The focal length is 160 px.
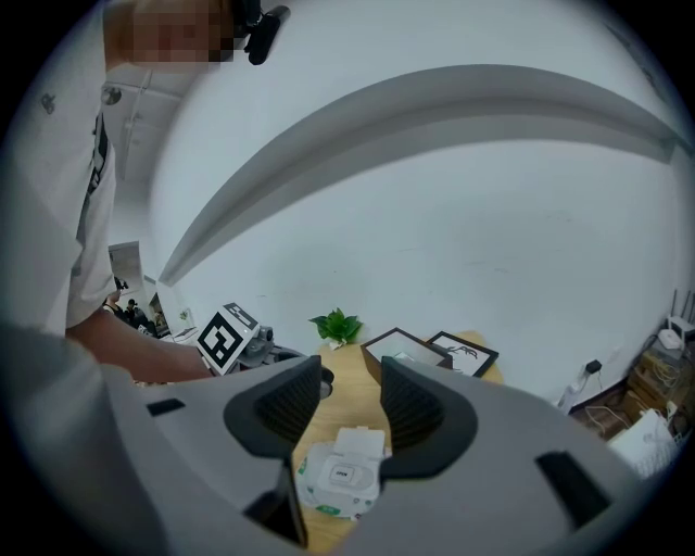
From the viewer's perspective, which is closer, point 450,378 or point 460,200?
point 450,378

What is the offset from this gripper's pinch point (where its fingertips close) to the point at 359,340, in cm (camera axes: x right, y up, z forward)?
(5.0, -20.0, 52.6)

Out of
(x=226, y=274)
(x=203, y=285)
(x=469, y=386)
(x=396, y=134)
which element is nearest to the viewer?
(x=469, y=386)

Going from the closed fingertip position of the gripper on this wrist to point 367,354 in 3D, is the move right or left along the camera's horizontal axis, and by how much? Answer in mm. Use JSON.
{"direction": "right", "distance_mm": 55}

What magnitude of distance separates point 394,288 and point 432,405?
495 millimetres

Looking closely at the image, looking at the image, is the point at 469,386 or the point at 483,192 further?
the point at 483,192

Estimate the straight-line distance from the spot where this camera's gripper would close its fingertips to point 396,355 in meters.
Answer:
0.413

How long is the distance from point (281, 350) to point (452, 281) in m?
0.495

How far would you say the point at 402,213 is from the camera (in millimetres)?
473

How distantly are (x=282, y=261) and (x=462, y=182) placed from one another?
28.53 inches

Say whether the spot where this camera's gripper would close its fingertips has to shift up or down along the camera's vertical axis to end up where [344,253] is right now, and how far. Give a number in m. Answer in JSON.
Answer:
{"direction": "up", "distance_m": 0.138}

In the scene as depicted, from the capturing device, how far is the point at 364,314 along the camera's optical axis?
1.977ft

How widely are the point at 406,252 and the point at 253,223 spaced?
0.710 meters

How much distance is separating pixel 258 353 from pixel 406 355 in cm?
39.1

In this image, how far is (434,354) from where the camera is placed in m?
0.330

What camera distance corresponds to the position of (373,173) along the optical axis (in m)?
0.475

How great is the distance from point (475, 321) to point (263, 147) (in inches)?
35.46

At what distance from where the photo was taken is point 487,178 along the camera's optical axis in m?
0.352

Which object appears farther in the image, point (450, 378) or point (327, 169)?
point (327, 169)

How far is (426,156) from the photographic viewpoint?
1.324 ft

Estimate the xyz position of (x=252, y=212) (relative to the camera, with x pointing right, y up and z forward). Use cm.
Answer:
(-47.3, 31.9, 70.4)

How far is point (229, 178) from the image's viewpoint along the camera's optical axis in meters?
0.502

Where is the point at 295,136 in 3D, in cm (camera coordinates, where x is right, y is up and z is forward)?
(-16.9, 44.8, 41.1)

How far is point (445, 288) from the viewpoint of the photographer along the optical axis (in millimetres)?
474

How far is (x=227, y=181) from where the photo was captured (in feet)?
1.687

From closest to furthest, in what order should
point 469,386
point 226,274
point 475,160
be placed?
point 469,386, point 475,160, point 226,274

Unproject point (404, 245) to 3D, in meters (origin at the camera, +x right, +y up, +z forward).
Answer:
(0.173, 0.099, 0.494)
